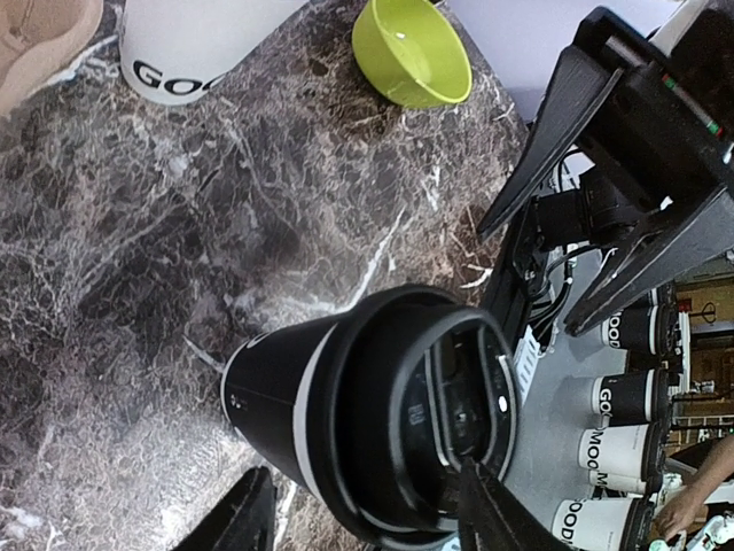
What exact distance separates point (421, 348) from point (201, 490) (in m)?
0.150

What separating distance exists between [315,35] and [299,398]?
0.269 metres

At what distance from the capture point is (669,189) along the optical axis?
12.9cm

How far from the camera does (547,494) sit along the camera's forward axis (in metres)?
0.408

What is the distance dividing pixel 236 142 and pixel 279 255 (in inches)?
2.77

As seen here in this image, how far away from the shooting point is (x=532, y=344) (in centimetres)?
40.7

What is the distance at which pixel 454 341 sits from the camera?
115 mm

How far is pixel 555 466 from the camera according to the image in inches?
16.71

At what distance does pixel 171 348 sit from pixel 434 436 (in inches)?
5.26

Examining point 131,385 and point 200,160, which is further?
point 200,160

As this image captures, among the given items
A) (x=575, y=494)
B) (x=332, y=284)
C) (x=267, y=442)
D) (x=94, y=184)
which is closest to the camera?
(x=267, y=442)

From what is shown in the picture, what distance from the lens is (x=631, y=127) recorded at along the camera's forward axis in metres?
0.119

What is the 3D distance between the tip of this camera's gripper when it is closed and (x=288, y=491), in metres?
0.136

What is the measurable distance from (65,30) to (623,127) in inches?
9.64

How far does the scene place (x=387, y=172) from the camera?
288 millimetres

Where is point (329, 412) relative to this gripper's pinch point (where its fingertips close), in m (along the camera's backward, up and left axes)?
(-0.003, 0.020, 0.010)

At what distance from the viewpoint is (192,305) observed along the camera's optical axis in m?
0.184

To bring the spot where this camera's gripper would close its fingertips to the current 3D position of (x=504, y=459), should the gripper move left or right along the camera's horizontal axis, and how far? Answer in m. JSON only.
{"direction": "right", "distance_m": 0.048}

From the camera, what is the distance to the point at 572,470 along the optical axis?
466 millimetres

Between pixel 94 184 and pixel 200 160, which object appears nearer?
pixel 94 184

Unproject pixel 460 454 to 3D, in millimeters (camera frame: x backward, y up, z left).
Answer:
(-109, -54, -31)

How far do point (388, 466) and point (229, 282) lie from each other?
141 mm

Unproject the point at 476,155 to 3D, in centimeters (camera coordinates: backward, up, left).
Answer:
(-38.1, 12.5, -12.3)

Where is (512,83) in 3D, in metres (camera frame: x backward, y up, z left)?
(-0.522, 0.297, -0.237)

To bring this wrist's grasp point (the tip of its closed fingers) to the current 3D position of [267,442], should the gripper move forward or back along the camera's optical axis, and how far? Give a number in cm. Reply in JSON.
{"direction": "forward", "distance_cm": 3.8}

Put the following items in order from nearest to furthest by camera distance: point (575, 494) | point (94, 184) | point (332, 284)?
point (94, 184)
point (332, 284)
point (575, 494)

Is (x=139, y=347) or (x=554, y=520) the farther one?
(x=554, y=520)
